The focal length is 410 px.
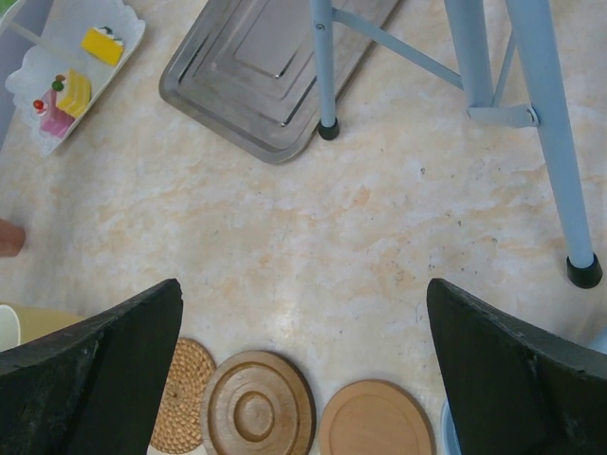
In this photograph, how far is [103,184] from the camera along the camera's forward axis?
55.5cm

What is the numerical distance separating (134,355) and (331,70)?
0.813 ft

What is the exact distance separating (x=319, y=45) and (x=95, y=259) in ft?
1.34

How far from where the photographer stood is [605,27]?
309 millimetres

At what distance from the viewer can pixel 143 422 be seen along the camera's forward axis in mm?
113

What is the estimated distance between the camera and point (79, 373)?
0.269 feet

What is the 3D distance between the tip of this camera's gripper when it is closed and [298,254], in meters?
0.24

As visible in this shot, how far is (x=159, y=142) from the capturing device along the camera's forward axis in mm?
523

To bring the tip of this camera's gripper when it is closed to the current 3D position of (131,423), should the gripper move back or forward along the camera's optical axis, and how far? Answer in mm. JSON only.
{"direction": "back", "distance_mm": 43}

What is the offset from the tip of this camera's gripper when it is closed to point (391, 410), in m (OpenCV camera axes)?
(0.066, 0.117, 0.157)

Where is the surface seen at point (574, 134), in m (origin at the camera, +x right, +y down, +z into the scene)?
(0.204, -0.070, 0.300)

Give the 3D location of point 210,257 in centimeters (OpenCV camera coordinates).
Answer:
(-9.8, 3.1, 43.6)

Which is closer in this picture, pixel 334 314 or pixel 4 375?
pixel 4 375

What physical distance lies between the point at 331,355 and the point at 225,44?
0.39m

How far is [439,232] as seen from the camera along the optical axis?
0.33m

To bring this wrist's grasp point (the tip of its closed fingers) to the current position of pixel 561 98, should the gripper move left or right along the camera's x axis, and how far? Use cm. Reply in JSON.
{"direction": "right", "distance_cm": 10.8}

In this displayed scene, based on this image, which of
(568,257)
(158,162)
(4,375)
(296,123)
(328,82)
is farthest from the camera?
(158,162)

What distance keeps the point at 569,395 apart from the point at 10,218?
76.3 centimetres

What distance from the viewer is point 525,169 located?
0.31m

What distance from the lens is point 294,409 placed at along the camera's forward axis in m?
0.34

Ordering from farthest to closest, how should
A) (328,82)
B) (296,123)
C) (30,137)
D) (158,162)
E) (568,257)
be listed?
1. (30,137)
2. (158,162)
3. (296,123)
4. (328,82)
5. (568,257)

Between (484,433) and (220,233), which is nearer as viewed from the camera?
(484,433)

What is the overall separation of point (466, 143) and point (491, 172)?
33mm

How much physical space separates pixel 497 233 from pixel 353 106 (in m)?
0.18

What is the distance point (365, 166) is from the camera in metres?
0.38

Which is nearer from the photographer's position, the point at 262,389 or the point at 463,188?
the point at 463,188

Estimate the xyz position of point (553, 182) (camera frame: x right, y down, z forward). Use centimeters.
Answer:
(12.8, -2.3, 20.6)
